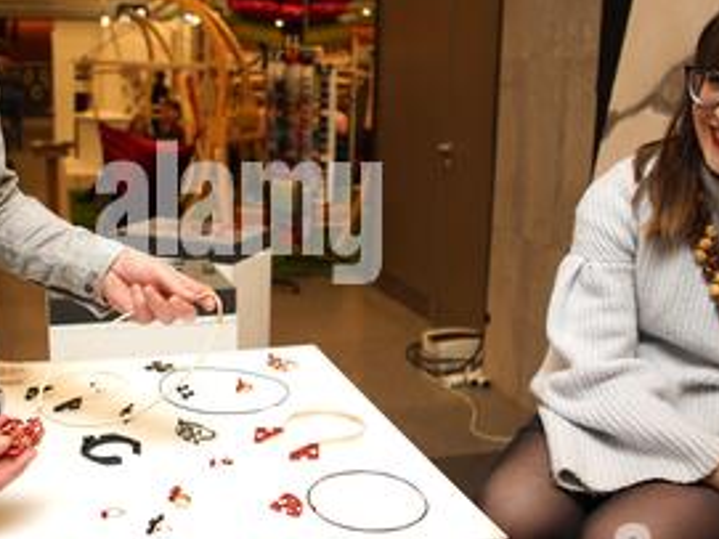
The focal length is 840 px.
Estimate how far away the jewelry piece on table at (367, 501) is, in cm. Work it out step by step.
Edges: (304, 501), (428, 501)
True size ≈ 14.5 cm
Apparent size = 428 − 304 = 124 px
Depth = focal length × true size / apparent size = 840 × 14.5 / 124 = 98.2 cm
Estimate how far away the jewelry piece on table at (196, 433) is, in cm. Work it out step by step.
Edges: (175, 426), (216, 438)
True size ≈ 5.8 cm
Apparent size = √((216 − 175)² + (438 − 426)²) = 43 px
Depth = focal length × true size / apparent size = 840 × 5.8 / 43 = 113.3 cm
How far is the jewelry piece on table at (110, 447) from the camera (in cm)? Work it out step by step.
Edges: (79, 449), (141, 449)
True size ≈ 8.3 cm
Apparent size = 141 − 79 = 62 px
Depth = focal length × true size / apparent size = 840 × 8.3 / 62 = 112.5 cm
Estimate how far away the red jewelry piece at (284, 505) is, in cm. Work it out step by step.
Edges: (269, 505), (304, 505)
True size ≈ 4.0 cm
Apparent size = 304 − 269 = 35 px
Depth = focal length × true size / apparent size = 840 × 4.0 / 35 = 96.0 cm
